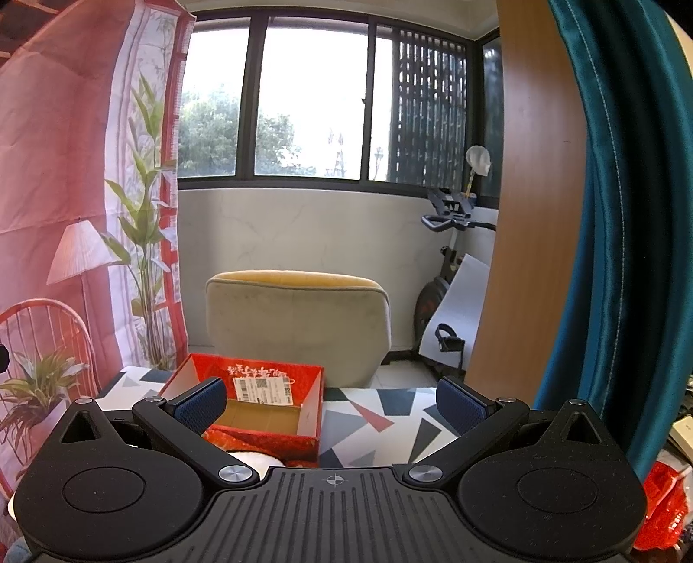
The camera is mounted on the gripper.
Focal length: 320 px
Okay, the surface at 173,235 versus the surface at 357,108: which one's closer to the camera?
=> the surface at 173,235
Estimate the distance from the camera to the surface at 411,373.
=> 184 cm
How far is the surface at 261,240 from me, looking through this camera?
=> 186 cm
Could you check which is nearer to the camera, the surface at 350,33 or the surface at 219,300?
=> the surface at 219,300
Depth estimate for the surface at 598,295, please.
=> 32 cm
